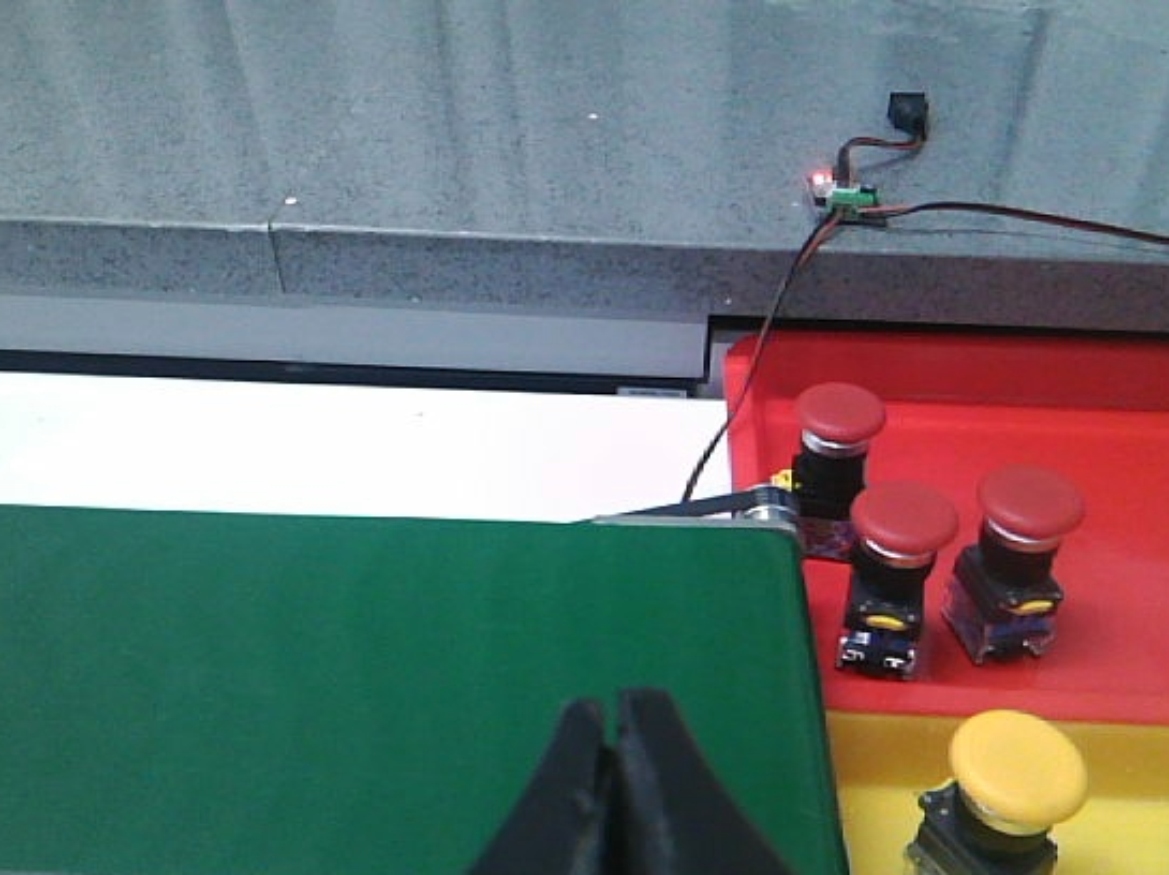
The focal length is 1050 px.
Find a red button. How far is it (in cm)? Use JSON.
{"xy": [837, 412], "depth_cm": 43.5}
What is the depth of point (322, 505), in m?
0.507
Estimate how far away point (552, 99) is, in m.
0.660
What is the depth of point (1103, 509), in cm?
50.3
